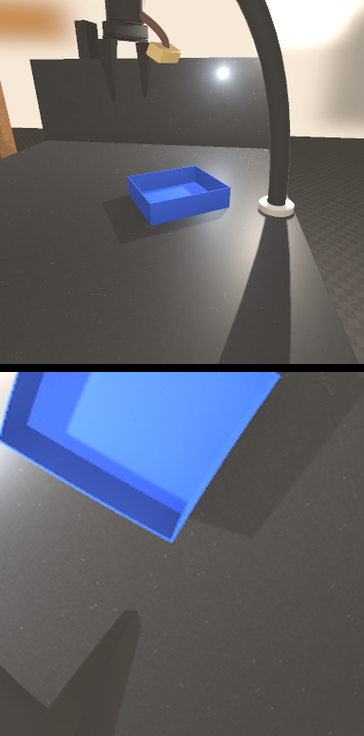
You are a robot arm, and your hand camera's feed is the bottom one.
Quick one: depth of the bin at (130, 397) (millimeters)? Roughly 356 mm from the viewpoint.
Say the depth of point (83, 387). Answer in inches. The depth is 14.1 in.
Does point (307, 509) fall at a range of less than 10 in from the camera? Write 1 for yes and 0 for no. 0
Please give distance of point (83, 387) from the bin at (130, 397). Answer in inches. That's roughly 2.3 in.
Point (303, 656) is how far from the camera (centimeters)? Close to 53.5 cm.
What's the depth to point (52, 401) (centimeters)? Around 37.5 cm.
